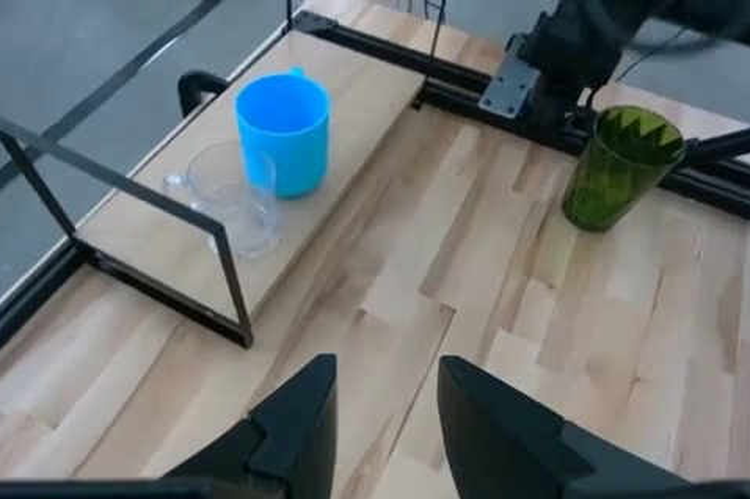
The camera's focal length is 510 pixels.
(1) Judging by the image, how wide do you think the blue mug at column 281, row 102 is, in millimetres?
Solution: Around 85 mm.
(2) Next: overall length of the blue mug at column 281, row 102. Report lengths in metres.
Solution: Around 0.128 m.
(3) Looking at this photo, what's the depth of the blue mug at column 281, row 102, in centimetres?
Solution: Around 55.1 cm.
